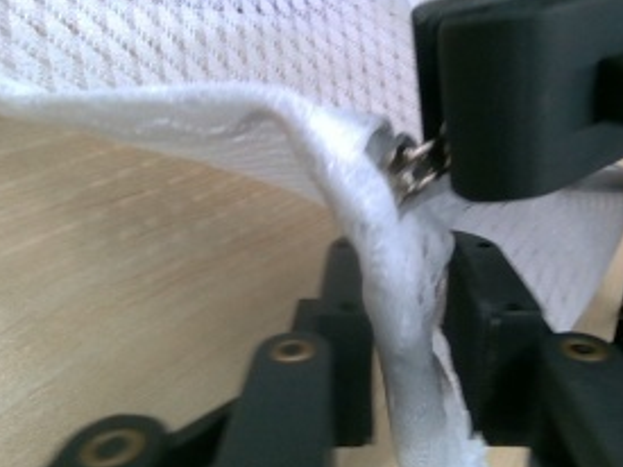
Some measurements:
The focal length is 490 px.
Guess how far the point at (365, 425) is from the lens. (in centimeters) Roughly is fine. 8 cm
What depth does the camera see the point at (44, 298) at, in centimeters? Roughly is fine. 11 cm
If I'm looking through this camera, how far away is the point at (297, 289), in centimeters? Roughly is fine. 16 cm
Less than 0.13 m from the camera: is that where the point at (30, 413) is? Yes
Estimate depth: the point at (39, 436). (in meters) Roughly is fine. 0.10 m
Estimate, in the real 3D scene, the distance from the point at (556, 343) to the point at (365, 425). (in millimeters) 31 mm
